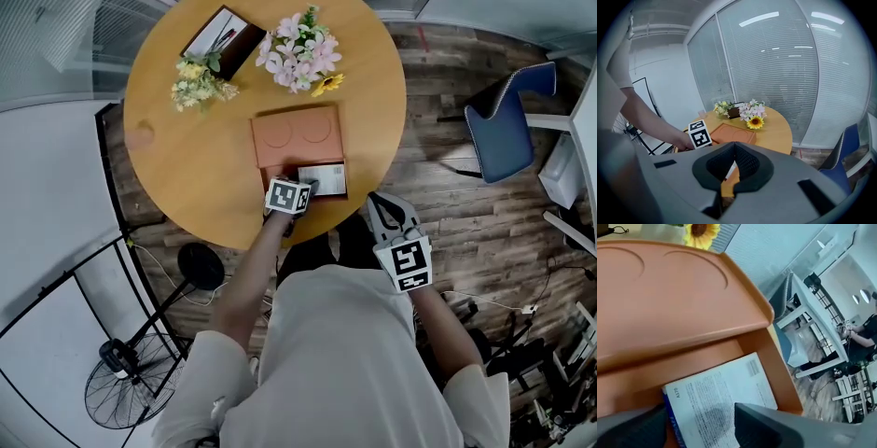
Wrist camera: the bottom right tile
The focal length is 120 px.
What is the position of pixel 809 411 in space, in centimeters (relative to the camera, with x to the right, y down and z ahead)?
(109.9, 104.2, 150.4)

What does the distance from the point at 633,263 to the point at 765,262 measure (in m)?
1.441

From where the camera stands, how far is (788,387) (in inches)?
5.76

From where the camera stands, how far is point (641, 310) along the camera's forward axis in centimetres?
6.4

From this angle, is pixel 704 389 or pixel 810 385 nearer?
pixel 704 389

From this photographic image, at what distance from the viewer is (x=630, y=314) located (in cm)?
5.8

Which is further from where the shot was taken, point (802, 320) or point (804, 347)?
point (802, 320)

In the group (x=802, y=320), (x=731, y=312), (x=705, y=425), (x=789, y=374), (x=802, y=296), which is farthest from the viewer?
(x=802, y=320)

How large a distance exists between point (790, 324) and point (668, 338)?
2677mm

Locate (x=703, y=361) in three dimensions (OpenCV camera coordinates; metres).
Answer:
(-0.038, 0.029, 0.134)

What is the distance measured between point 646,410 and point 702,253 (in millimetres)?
202

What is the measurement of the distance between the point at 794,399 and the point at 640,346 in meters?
0.175

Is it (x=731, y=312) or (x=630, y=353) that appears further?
(x=731, y=312)

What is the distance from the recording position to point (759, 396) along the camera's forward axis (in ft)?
0.467

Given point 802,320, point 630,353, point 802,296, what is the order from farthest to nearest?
1. point 802,320
2. point 802,296
3. point 630,353

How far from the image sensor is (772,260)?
1.275 m

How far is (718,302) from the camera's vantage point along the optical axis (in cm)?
11.6

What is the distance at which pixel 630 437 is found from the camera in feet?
0.100

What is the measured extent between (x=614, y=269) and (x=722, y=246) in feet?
3.132

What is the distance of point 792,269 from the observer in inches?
68.41

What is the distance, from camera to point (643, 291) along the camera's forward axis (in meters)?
0.071

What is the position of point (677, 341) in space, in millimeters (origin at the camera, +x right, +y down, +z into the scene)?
(-39, 3, 72)

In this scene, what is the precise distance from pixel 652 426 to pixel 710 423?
56 mm
